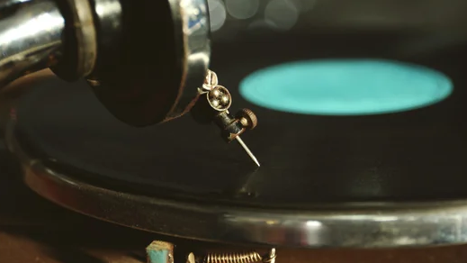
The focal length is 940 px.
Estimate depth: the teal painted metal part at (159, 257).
28.4 cm
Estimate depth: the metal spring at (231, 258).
29.1 cm
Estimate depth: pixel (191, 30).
26.3 cm
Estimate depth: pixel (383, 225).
27.1 cm
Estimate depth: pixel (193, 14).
26.2 cm
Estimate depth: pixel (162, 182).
29.6 cm
